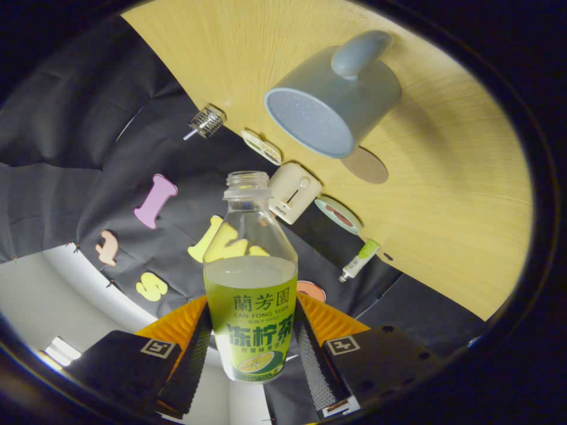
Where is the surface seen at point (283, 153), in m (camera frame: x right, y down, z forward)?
(0.005, -0.198, 0.539)

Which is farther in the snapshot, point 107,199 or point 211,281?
point 107,199

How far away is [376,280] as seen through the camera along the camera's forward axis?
91.0 centimetres

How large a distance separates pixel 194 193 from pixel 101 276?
119.1 cm

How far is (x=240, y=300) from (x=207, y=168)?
776mm

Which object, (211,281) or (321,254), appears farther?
(321,254)

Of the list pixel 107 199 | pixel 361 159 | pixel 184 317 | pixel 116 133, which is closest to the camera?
pixel 184 317

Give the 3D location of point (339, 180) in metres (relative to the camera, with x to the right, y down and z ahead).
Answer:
(0.143, -0.091, 0.455)

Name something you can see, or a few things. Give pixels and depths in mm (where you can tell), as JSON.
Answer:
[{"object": "uncapped bottle", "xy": [250, 295], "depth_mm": 88}, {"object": "cup", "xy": [324, 106]}]

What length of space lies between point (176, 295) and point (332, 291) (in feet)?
2.96

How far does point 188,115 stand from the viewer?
26.60 inches

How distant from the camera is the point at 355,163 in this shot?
0.33 metres

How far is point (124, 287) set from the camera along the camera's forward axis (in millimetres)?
849

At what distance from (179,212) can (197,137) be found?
409 mm

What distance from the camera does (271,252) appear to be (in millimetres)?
101

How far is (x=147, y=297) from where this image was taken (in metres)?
0.88

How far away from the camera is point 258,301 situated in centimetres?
8.9

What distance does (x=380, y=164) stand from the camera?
275 millimetres
